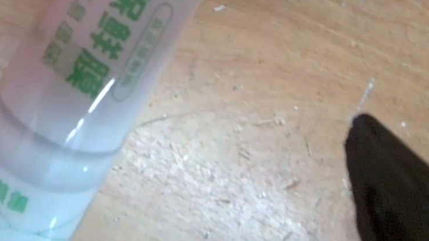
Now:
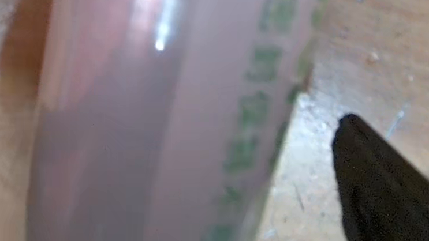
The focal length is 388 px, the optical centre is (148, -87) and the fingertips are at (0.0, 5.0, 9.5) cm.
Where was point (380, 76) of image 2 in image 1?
[357, 57]
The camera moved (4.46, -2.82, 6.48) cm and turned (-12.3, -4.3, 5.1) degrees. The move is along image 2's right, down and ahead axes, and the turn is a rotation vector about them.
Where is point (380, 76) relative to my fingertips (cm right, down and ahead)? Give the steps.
In image 1: (357, 57)
Lens distortion: small
Corrected for the turn = (357, 57) rotated by (12.3, 4.3, -5.1) degrees = (393, -48)
Parallax in y = -48 - 76 = -124 px
Pixels from centre = -48 - (-87) = 39 px
Depth = (focal length · move down - pixels from centre · move ahead) / parallax = (388 · (-2.82) - 39 · 6.48) / (-124) = (-1094.16 - 252.72) / (-124) = -1346.88 / (-124) = 10.9 cm
Right of the camera ≈ 6.6 cm
Down from the camera ≈ 4.3 cm
From the fingertips = (right, down, depth) - fingertips = (6.6, 4.3, 10.9) - (0.0, 5.0, 9.5) = (6.6, -0.7, 1.4) cm
Between the fingers? no
